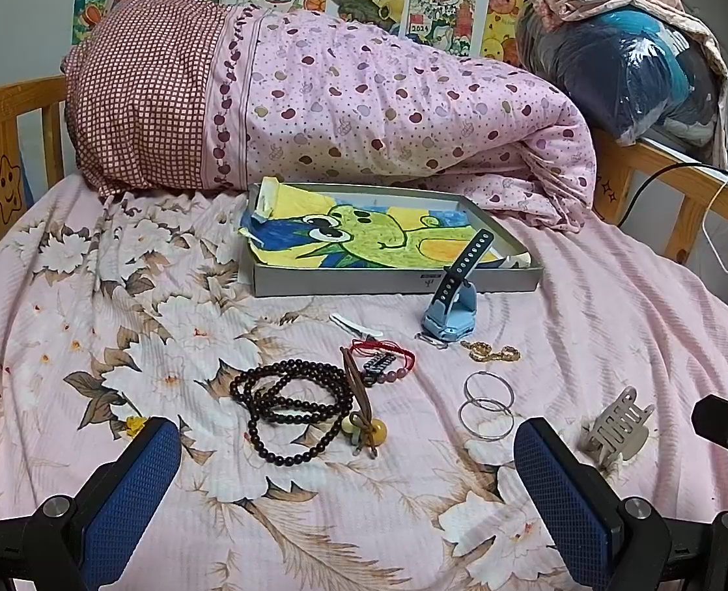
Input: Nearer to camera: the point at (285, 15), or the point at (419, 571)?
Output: the point at (419, 571)
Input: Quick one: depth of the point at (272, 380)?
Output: 29.1 cm
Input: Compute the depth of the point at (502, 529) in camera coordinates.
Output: 20.2 cm
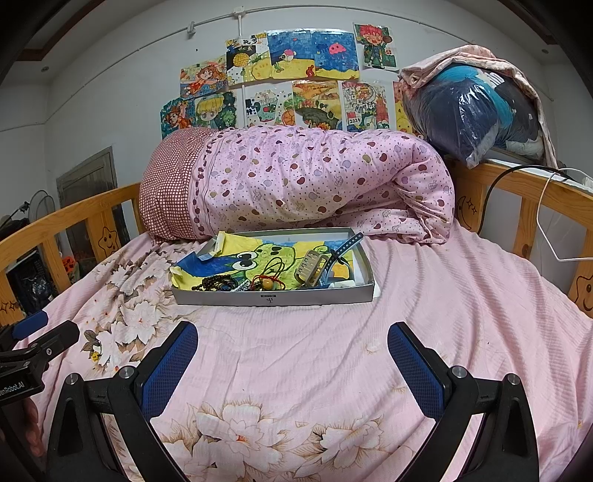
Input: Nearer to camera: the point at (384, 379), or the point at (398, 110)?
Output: the point at (384, 379)
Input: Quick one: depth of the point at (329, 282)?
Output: 35.2 cm
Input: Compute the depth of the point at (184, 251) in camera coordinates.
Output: 59.0 cm
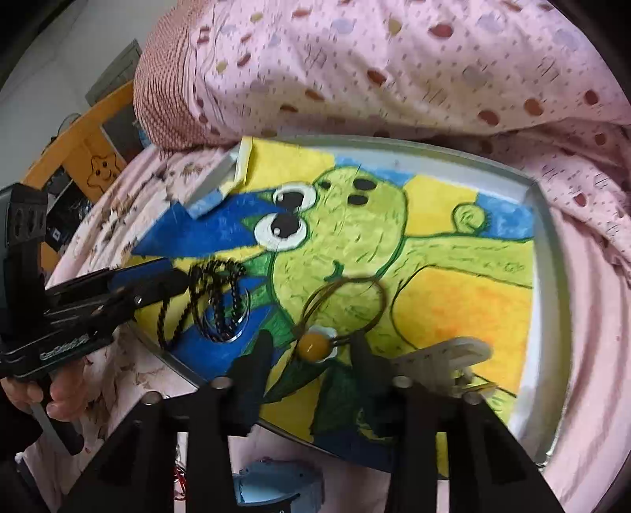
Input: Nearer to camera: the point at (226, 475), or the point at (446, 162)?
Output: the point at (226, 475)
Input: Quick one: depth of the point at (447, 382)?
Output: 8.4 cm
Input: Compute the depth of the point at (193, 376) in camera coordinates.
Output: 13.6 cm
